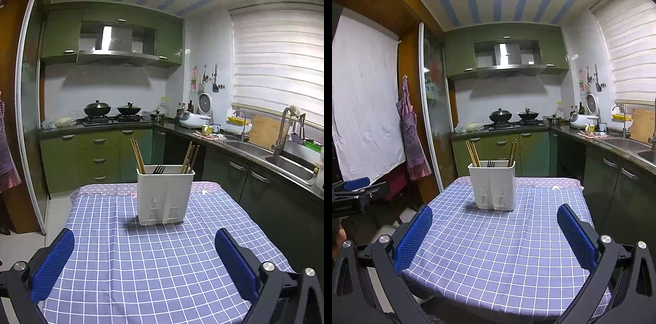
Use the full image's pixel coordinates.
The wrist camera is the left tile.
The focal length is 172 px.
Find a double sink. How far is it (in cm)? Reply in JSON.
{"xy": [285, 163], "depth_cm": 88.4}
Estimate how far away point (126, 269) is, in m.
0.34
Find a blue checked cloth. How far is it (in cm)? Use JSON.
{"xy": [146, 273], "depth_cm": 33.3}
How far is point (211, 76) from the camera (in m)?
1.60
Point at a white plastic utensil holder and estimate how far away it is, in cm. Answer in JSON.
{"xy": [164, 194], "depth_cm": 44.0}
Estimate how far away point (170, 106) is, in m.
2.27
